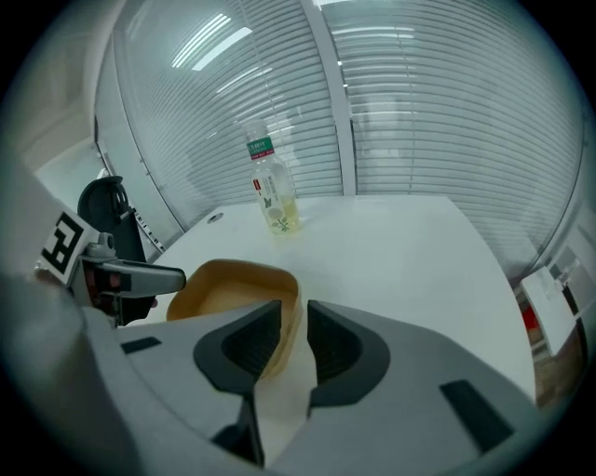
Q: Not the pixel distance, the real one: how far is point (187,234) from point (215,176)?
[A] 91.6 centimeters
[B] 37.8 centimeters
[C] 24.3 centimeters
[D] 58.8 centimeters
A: [C]
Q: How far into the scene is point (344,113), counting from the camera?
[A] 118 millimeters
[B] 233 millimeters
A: [B]
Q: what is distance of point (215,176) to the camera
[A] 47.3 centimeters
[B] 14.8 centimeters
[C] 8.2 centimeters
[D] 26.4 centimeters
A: [A]
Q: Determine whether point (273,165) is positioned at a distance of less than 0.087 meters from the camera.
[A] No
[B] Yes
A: [A]
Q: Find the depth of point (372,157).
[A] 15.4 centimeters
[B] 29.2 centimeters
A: [B]
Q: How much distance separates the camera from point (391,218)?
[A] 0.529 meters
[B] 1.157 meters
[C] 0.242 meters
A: [C]
